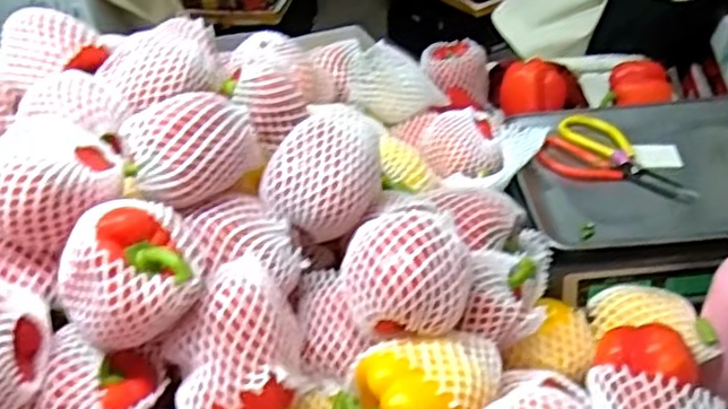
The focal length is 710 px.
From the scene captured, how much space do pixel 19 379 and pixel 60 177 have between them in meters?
0.139

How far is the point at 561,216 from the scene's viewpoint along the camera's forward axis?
29.22 inches

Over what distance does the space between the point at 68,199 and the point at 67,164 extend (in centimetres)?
2.7

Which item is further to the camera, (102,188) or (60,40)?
(60,40)

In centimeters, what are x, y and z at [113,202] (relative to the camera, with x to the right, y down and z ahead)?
(-17.9, -0.1, 51.1)

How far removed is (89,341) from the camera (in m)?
0.512

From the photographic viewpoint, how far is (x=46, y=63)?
2.153 feet

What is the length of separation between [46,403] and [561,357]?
1.370 feet

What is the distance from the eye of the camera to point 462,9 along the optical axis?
103.13 inches

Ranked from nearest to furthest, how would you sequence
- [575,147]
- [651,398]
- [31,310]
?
[31,310]
[651,398]
[575,147]

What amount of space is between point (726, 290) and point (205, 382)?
0.445 metres

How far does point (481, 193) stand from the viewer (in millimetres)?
707

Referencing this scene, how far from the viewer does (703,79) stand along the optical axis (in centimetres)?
117.6

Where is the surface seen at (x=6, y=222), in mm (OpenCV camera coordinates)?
(-258, 13, 515)

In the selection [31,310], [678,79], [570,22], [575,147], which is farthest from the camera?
[678,79]

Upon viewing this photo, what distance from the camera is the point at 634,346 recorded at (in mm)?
578

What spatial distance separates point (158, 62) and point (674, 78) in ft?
3.266

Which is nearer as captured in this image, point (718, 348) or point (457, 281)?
point (457, 281)

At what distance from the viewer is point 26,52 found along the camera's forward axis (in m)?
0.663

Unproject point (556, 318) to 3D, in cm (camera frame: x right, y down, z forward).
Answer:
(17.7, 10.4, 65.5)

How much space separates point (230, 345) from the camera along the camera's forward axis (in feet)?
1.688

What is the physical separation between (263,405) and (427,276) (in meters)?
0.154

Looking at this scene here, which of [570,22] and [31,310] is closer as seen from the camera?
[31,310]
